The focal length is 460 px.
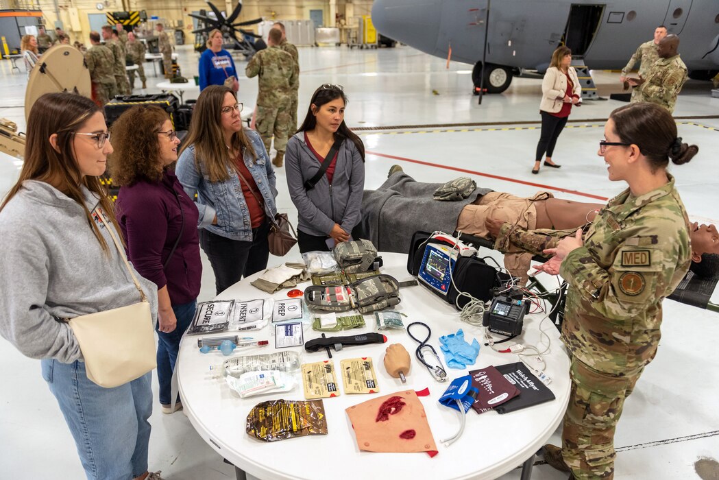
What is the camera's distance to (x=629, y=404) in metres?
2.72

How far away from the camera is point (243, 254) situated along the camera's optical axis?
2.88m

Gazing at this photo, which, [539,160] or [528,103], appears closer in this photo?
[539,160]

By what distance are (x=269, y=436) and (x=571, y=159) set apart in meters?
6.87

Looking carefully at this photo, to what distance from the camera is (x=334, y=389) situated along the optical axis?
174 cm

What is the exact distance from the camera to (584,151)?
7.51 m

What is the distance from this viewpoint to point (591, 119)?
31.5 feet

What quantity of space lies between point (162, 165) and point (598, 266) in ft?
5.94

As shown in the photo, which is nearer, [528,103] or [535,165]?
[535,165]

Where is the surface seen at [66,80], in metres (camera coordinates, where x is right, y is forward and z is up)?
(-3.48, 5.51, 1.90)

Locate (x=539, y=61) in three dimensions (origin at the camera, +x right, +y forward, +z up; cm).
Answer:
(426, 1093, 422)

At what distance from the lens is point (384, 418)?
1.60 meters

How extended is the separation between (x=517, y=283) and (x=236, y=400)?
5.48 feet

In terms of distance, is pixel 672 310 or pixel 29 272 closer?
pixel 29 272

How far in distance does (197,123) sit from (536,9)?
982 centimetres

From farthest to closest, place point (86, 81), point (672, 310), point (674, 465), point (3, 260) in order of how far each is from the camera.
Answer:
point (86, 81)
point (672, 310)
point (674, 465)
point (3, 260)

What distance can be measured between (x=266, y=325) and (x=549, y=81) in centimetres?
520

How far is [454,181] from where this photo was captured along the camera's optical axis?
12.1 ft

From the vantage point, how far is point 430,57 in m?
22.6

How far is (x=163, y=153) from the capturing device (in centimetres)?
202

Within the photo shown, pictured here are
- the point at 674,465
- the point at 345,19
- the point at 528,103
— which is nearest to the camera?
the point at 674,465

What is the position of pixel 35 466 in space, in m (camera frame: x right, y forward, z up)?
(-1.64, 2.34, -1.14)

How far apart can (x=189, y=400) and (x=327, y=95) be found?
1.87 meters
